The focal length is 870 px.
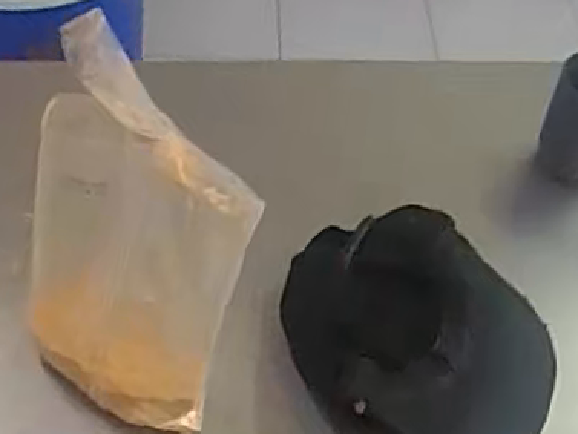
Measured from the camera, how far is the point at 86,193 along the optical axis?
55.6cm

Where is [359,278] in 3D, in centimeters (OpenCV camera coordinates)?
(5.9, 5.1, 73.0)

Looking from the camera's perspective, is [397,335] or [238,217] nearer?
[238,217]

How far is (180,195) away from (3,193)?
0.605m

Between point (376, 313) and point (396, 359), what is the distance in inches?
1.72

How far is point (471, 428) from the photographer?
65.3 cm

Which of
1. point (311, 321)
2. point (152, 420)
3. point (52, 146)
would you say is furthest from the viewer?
point (311, 321)

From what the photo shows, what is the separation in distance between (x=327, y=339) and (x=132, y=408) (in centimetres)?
16.1

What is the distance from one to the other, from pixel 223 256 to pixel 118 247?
3.39 inches

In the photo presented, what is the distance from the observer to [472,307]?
0.717m

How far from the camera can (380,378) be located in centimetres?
66.9

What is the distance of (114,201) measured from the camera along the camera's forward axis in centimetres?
55.0

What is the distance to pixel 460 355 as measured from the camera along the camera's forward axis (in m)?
0.689

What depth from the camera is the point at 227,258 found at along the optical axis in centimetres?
51.9

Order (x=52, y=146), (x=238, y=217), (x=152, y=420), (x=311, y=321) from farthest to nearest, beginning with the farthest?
(x=311, y=321) > (x=152, y=420) > (x=52, y=146) > (x=238, y=217)

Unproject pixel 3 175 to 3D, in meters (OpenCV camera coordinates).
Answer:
(-0.347, -0.050, 1.040)

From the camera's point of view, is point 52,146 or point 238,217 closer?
point 238,217

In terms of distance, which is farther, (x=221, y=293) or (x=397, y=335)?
(x=397, y=335)

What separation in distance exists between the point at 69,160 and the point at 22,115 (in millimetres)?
463

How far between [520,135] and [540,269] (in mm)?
133

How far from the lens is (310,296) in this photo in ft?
2.343

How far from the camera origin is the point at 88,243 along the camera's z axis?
1.900 ft

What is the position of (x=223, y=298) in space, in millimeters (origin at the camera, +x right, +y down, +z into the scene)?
(-41, 50, 536)
